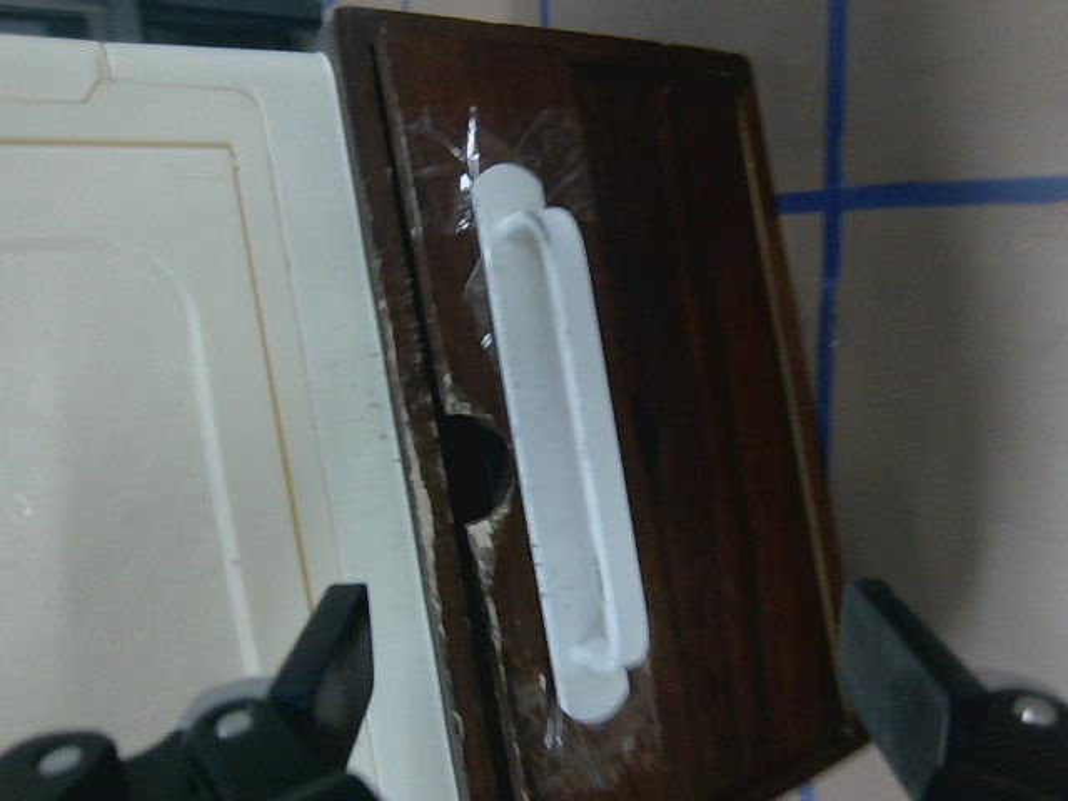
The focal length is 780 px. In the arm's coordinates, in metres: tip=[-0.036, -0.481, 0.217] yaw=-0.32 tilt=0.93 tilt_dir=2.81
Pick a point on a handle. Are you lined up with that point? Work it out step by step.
Handle: pixel (539, 291)
Spot straight below the gripper: (1066, 430)
Gap right in the image: about -0.114 m
Gap up in the image: about 0.052 m
Image right, in the arm's axes = (cos(yaw), sin(yaw)) = (cos(-0.32), sin(-0.32)) = (0.949, -0.315)
Image up, in the arm's axes = (-sin(yaw), cos(yaw)) = (0.315, 0.949)
Move = gap right * image right + gap up * image up = -0.114 * (0.949, -0.315) + 0.052 * (0.315, 0.949) = (-0.092, 0.085) m
New position = tip + move = (-0.036, -0.481) + (-0.092, 0.085) = (-0.128, -0.396) m
Distance to move = sqrt((-0.092)^2 + 0.085^2) = 0.125 m
Lined up (within 0.02 m)? 0.125 >= 0.02, so no
